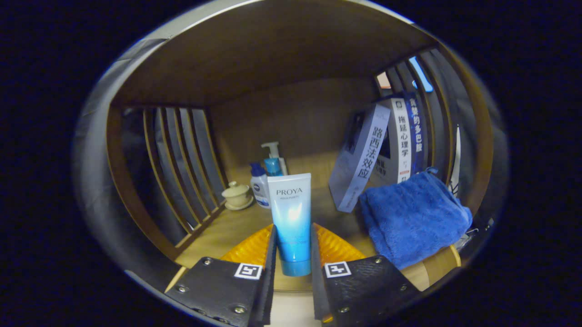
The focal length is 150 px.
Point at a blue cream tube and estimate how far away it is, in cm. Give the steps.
Pixel: (291, 223)
Edges: (275, 227), (311, 224)
Span in the image = √((311 − 275)² + (227 − 224)²) = 36 px
Physical span ≈ 3.3 cm
Depth = focal length × physical span ÷ span in the image = 150 × 3.3 ÷ 36 = 13.8 cm
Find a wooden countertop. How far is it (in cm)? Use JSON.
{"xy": [227, 232], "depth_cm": 28.5}
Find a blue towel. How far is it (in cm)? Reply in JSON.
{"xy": [411, 217], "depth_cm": 14.4}
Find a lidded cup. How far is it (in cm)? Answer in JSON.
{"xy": [236, 195], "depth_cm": 36.1}
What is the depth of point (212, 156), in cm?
41.3
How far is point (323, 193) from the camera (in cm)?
40.8
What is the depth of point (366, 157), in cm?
24.7
